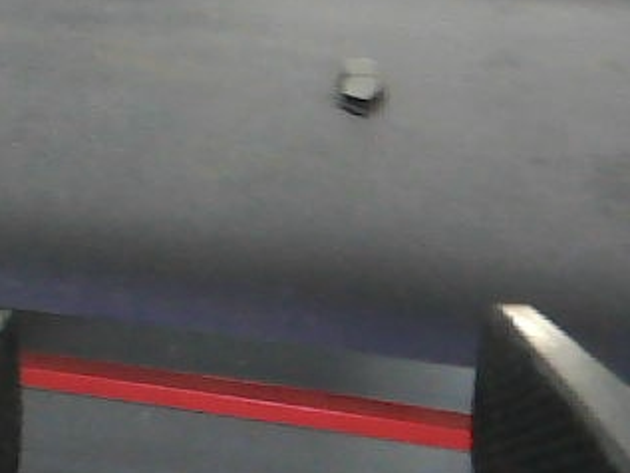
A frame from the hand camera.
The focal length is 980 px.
Q: What's the depth to pixel <593, 263> in centimetres? Format: JSON
A: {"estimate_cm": 67.6}
Q: Pixel <450, 344> vs pixel <215, 66>: is the first one nearer the camera? Format: JSON
A: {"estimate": true}
Q: Where along the depth axis is pixel <382, 171>, counting from the camera in centimetres? Format: JSON
A: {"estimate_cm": 76.4}
